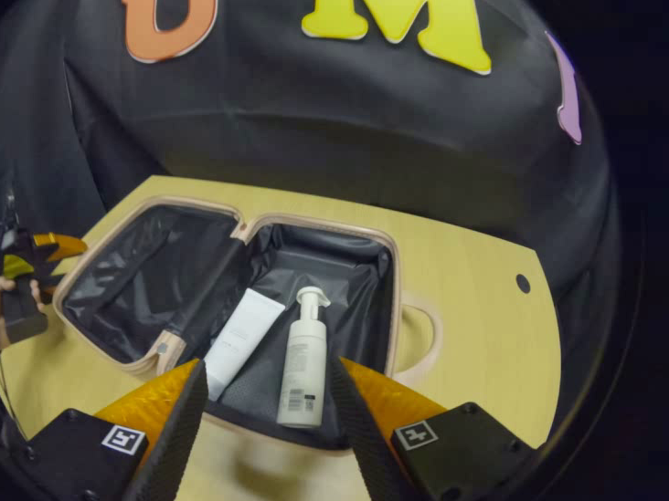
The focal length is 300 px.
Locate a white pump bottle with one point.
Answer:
(303,362)

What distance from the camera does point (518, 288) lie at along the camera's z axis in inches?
20.08

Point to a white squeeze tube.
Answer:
[242, 339]

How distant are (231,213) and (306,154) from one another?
0.952 feet

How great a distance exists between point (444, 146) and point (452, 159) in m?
0.038

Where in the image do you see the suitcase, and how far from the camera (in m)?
[222, 212], 0.473 m

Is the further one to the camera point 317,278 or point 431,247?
point 431,247

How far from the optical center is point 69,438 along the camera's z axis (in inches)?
1.72

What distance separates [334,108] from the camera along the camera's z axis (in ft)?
1.887

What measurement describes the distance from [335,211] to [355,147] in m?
0.171

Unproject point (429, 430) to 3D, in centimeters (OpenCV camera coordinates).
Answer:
(3.5, 6.3, 7.7)

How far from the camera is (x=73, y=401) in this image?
0.764ft

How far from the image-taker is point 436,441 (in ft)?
0.232

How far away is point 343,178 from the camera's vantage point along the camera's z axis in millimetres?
702

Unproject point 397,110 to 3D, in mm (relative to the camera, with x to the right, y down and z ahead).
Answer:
(146, -323, 555)

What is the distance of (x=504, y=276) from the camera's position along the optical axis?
531mm

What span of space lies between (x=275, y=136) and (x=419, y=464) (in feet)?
2.319

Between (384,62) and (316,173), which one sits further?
(316,173)

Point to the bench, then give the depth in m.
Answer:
[478,339], 0.421 m

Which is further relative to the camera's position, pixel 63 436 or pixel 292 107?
pixel 292 107

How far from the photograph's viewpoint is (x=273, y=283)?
16.81 inches
